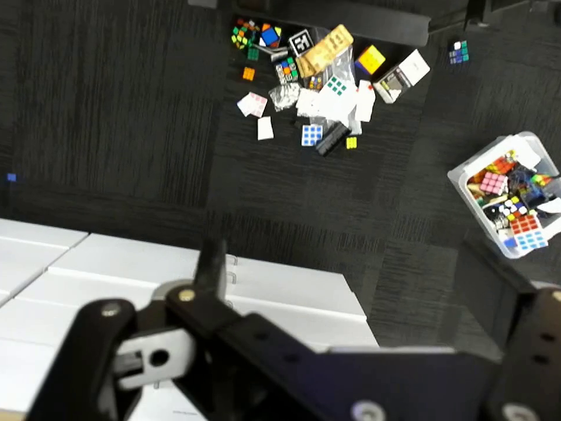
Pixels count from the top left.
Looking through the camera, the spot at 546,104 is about 1512 millimetres away.
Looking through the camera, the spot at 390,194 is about 1549 millimetres away.
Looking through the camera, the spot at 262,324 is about 96 millimetres away.
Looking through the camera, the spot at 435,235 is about 1601 millimetres away.
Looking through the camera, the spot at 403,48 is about 1419 millimetres away.
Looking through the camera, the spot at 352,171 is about 1517 millimetres away.
